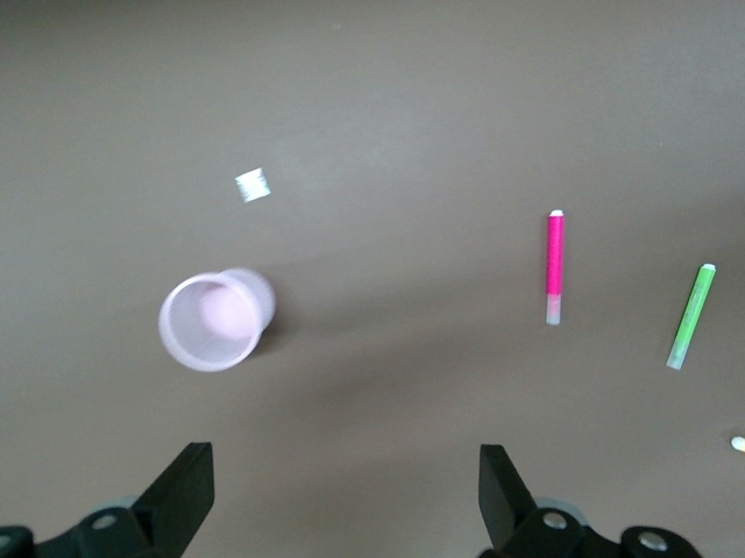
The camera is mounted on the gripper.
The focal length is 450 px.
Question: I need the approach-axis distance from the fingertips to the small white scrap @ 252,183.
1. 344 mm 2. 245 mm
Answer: 1

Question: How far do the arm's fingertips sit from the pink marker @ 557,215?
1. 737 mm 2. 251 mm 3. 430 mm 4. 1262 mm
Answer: 3

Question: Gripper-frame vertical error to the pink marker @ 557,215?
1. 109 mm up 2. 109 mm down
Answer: 1

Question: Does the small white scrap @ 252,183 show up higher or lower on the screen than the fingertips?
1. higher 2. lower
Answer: 1

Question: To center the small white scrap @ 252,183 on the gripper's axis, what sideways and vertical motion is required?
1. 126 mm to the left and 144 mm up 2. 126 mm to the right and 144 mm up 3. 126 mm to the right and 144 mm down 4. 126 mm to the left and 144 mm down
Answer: 1

